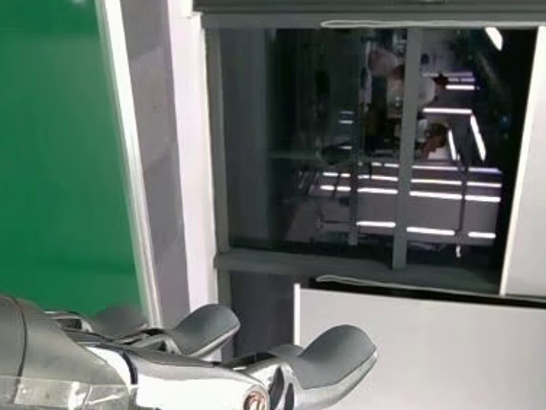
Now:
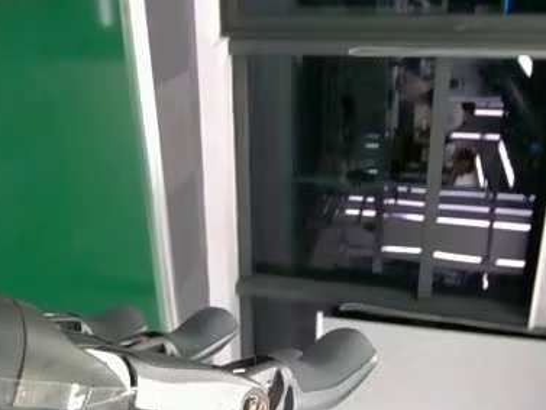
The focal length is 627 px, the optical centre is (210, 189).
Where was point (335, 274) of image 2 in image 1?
[311, 247]
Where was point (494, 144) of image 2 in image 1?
[466, 118]
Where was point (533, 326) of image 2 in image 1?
[505, 293]
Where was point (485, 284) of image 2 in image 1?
[458, 255]
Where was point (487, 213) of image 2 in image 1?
[459, 186]
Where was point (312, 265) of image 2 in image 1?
[288, 240]
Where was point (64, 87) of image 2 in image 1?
[35, 62]
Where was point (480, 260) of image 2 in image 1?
[452, 232]
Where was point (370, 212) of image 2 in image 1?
[344, 187]
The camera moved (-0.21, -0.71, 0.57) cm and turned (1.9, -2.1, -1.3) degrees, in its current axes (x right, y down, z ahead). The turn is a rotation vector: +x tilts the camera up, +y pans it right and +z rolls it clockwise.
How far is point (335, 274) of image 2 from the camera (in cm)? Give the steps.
Same point in image 1: (311, 247)
Lens distortion: small
With the camera's turn undone = (311, 247) rotated by (-1.9, 2.1, 1.3) degrees = (334, 271)
Shift in y = 271 - 274 = -3 px, too small to triangulate
Depth by eye ≈ 311.4 cm
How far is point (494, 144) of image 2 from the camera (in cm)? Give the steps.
Same point in image 1: (466, 118)
Lens distortion: small
With the camera's turn undone = (466, 118) rotated by (-1.9, 2.1, 1.3) degrees = (494, 144)
Shift in x = 494 - 494 = 0 px, too small to triangulate
Depth by eye ≈ 265.2 cm
